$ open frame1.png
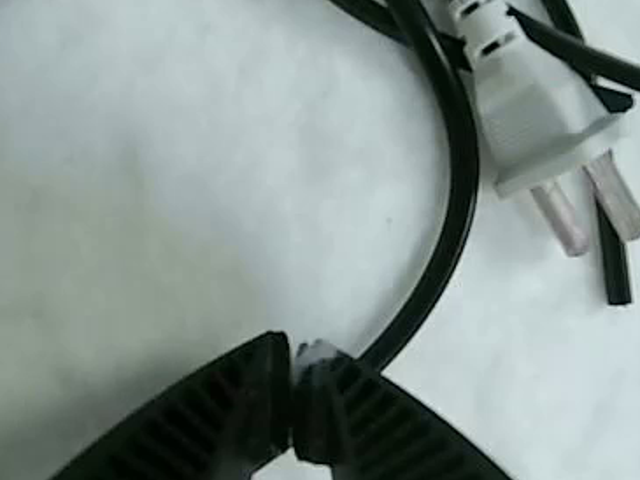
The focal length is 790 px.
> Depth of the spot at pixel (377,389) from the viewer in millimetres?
117
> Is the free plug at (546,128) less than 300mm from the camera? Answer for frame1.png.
Yep.
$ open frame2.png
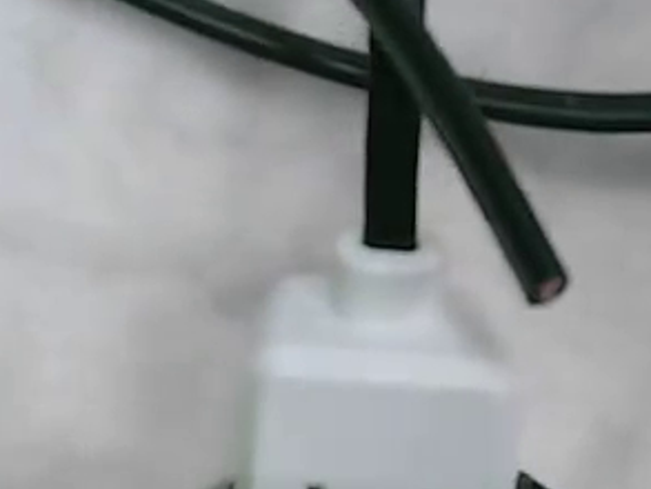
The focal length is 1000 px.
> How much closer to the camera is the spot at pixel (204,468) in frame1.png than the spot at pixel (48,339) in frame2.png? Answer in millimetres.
38
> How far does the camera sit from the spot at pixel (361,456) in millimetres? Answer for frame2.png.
101
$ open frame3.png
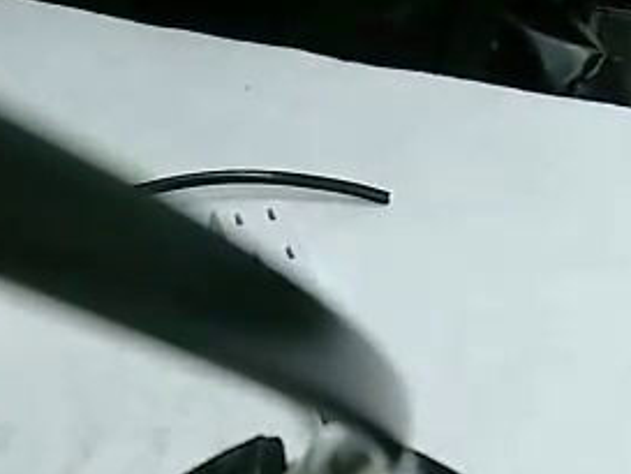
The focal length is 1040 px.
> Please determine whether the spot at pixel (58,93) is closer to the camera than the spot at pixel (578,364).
Nope.
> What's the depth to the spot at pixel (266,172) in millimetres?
416
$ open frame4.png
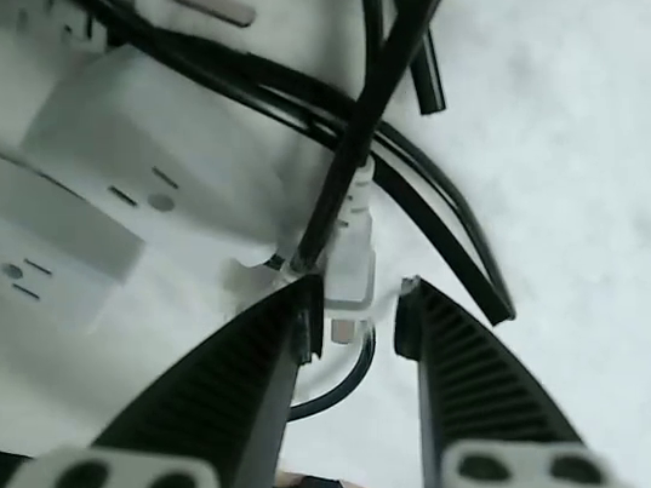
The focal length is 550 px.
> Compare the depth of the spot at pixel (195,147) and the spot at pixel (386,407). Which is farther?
spot at pixel (386,407)
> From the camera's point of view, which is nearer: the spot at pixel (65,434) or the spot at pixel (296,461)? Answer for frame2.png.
spot at pixel (296,461)
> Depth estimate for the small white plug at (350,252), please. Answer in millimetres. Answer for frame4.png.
127
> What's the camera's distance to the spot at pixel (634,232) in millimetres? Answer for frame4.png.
132
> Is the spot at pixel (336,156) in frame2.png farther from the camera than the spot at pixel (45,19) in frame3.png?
Nope.
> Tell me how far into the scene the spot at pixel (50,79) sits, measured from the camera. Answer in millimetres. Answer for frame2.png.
132
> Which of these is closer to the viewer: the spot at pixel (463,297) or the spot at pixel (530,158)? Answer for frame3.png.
spot at pixel (463,297)
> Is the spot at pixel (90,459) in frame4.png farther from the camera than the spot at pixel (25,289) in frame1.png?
Nope.
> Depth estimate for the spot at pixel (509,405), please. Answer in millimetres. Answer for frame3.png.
335
